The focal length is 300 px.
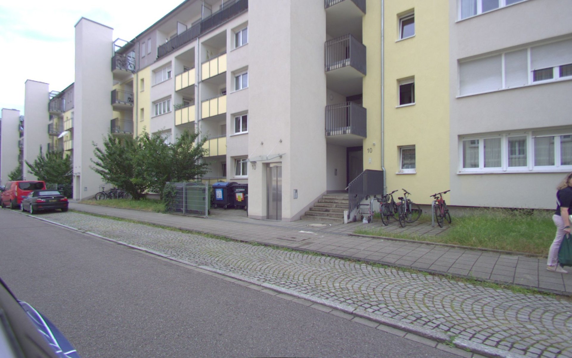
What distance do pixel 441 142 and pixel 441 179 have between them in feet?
4.51

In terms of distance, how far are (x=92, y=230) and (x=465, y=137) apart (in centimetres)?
1425

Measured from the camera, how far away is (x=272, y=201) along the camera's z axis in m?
11.9

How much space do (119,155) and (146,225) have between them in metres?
12.0

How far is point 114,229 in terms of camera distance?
432 inches

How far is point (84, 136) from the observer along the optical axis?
2704 cm

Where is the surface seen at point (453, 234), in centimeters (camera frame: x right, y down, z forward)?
(420, 134, 727)

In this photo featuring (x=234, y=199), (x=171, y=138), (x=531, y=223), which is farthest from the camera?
(x=171, y=138)

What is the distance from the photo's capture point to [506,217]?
338 inches

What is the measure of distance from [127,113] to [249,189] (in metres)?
22.4

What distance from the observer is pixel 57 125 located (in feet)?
154

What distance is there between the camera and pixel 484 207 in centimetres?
1064

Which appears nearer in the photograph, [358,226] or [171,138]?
[358,226]

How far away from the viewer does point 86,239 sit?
8.92m

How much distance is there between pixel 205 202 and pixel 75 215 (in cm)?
883

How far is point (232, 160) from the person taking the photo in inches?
776

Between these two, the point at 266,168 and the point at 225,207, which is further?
the point at 225,207

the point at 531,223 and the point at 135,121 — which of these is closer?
the point at 531,223

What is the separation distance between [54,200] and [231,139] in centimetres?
1071

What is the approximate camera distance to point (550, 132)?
961 cm

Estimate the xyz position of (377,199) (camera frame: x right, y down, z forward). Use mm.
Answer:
(3438, 735, 10686)

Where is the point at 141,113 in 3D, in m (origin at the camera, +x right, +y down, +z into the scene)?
(-13.37, -5.95, 28.43)

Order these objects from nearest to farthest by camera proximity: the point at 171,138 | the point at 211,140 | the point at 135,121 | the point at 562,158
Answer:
the point at 562,158 < the point at 211,140 < the point at 171,138 < the point at 135,121
